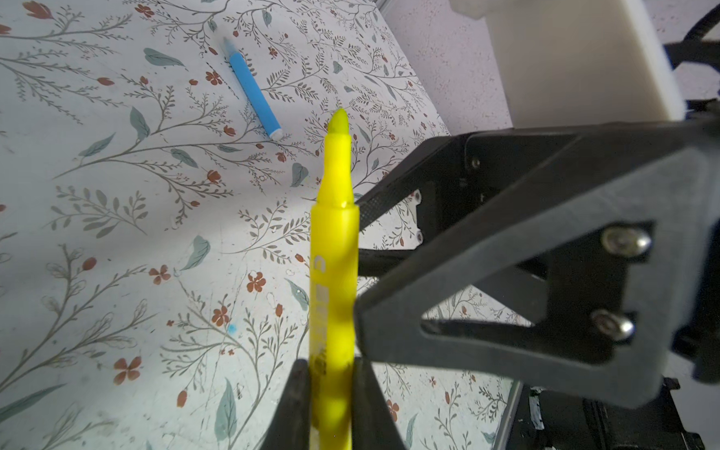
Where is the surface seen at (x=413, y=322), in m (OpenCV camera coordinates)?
(0.013, 0.023, 0.070)

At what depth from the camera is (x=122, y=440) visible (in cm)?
14.2

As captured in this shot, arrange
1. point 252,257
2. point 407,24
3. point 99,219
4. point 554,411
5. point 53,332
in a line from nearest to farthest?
point 53,332, point 99,219, point 252,257, point 554,411, point 407,24

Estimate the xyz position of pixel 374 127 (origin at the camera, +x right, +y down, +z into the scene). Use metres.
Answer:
(0.021, -0.144, 0.431)

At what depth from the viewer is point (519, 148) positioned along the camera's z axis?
10.3cm

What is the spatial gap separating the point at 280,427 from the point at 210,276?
6.56 inches

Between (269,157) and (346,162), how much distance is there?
222 millimetres

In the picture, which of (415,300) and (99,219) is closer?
(415,300)

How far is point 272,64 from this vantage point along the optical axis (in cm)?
33.2

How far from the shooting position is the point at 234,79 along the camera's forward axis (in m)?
0.28

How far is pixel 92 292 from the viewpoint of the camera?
0.15 meters

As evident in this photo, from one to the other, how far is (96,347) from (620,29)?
261 millimetres

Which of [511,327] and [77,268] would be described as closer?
[511,327]

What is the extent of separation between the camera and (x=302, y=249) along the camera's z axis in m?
0.26

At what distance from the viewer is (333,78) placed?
408mm

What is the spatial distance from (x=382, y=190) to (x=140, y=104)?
227 millimetres

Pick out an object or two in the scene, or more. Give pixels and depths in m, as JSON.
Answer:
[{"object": "yellow pen", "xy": [333, 271], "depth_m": 0.080}]

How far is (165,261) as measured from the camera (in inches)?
7.22
